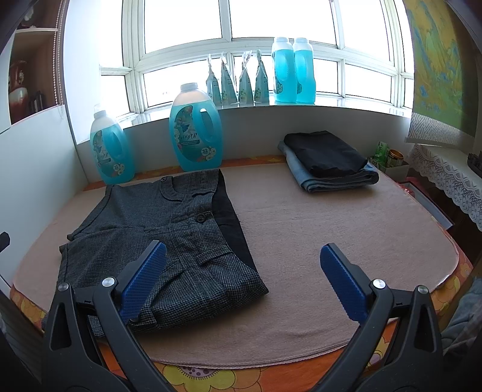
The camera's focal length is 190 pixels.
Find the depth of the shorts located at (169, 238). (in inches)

11.6 inches

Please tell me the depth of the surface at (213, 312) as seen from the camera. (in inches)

7.1 inches

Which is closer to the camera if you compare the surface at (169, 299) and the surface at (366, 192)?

The surface at (169, 299)

